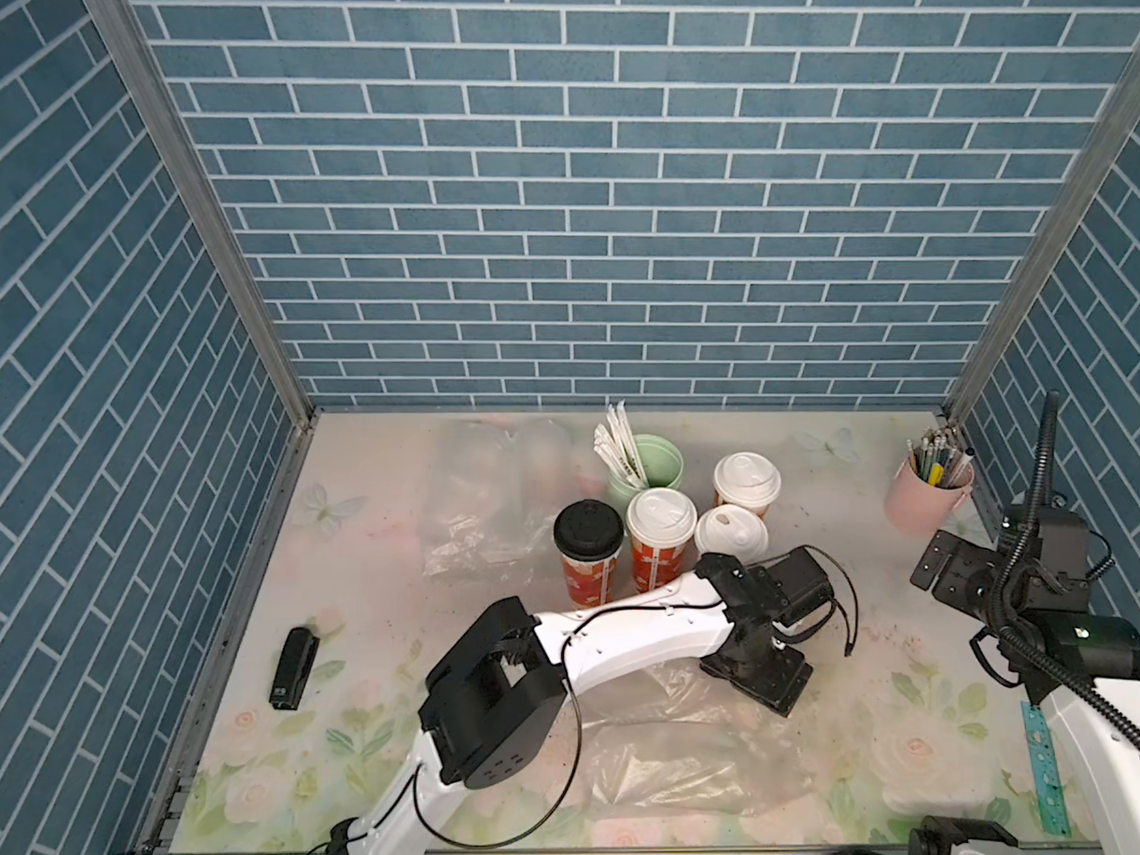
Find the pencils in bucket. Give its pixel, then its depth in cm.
(944, 458), 96.5 cm
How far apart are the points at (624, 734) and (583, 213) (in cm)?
70.9
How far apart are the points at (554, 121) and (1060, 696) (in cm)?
82.4
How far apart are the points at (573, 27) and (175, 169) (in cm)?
54.9
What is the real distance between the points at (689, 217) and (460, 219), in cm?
32.7
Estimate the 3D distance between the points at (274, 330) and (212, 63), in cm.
39.7
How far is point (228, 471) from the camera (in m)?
1.039
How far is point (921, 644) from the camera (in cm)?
95.1
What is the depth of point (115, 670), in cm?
79.0
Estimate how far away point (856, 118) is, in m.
0.883
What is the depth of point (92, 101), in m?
0.766
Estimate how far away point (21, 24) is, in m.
0.673
